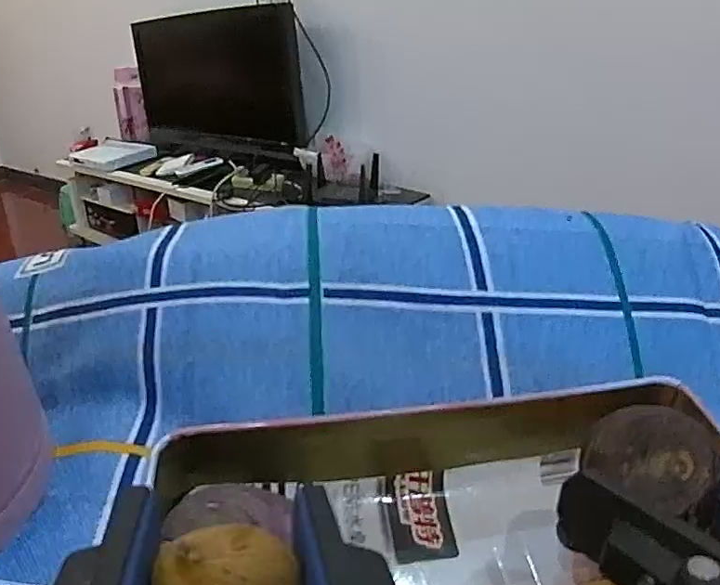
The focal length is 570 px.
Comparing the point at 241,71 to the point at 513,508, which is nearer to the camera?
the point at 513,508

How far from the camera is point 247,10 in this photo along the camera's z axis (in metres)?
1.513

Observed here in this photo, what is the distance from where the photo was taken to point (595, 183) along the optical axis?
1.271 m

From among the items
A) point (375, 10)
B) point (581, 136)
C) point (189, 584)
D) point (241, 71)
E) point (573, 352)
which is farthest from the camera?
point (241, 71)

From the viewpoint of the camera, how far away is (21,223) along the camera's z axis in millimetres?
2736

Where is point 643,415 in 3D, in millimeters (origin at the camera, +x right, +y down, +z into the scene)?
(74, 28, 131)

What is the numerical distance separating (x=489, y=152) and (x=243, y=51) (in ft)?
2.550

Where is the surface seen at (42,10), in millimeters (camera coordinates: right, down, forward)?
(-1573, -1583, 2427)

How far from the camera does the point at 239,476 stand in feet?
0.594

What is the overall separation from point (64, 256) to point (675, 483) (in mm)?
295

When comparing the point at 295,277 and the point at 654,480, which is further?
the point at 295,277

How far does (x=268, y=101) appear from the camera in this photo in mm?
1618

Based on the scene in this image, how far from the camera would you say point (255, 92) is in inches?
64.23

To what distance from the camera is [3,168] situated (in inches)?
135.83

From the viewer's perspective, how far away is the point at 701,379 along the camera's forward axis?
0.250 m

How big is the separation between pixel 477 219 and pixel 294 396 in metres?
0.135

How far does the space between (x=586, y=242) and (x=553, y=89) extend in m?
1.126

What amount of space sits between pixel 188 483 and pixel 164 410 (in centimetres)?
7.3

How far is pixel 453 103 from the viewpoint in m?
1.420

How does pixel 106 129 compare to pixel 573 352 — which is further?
pixel 106 129

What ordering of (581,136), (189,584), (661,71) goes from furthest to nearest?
(581,136) > (661,71) > (189,584)

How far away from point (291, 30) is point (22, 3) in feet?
7.063

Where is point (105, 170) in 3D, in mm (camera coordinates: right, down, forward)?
(-893, -463, 1872)
